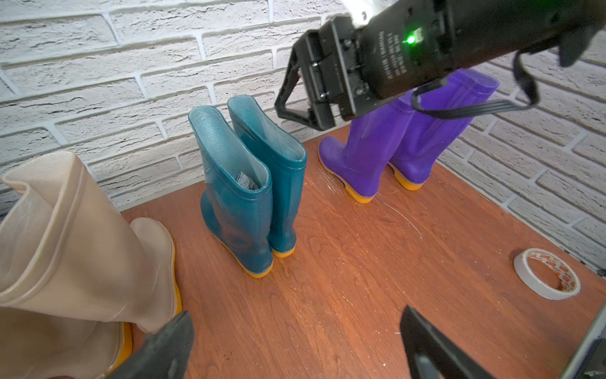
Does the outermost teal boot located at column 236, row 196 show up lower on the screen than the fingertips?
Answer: no
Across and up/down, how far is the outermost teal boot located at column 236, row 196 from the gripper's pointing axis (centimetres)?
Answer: left 7.0 centimetres / down 2.3 centimetres
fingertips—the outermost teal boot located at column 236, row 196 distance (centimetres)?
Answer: 17.0 centimetres
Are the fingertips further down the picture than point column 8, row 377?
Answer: no
